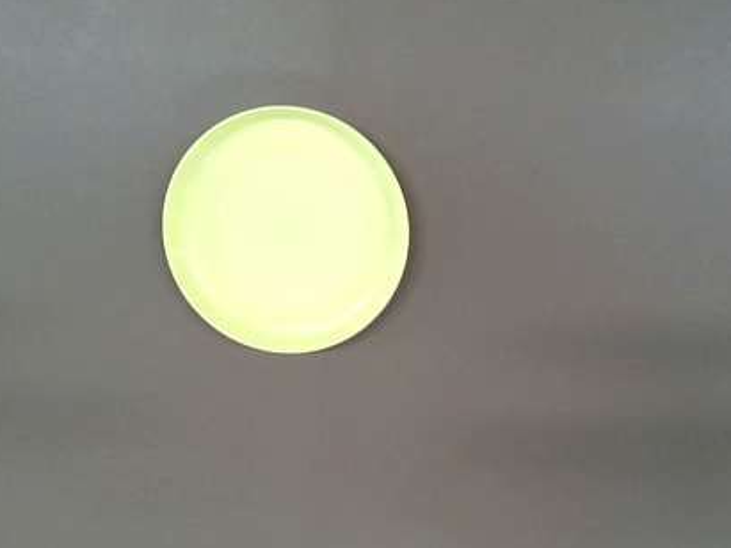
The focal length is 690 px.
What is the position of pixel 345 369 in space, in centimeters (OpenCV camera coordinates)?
(-1.6, 7.8, 55.7)

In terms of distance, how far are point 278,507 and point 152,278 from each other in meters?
0.219

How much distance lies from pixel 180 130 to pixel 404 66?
17.5 centimetres

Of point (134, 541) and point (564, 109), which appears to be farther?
point (134, 541)

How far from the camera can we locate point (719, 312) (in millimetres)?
533

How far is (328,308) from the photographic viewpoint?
54.3 cm

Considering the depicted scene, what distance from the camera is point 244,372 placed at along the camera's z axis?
56.2 cm

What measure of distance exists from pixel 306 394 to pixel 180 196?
18.4cm

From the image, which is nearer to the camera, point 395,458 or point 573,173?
point 573,173

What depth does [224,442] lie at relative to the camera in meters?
0.571

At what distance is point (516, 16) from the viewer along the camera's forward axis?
0.512 m

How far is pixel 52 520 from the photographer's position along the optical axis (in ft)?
1.935

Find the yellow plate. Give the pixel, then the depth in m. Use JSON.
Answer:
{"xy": [289, 228], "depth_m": 0.538}

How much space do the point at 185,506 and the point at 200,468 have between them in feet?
0.124

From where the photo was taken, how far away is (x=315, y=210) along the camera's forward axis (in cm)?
53.5

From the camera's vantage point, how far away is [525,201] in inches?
20.88

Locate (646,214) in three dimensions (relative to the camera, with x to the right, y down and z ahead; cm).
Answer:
(21.6, -4.5, 52.6)

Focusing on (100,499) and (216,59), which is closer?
(216,59)
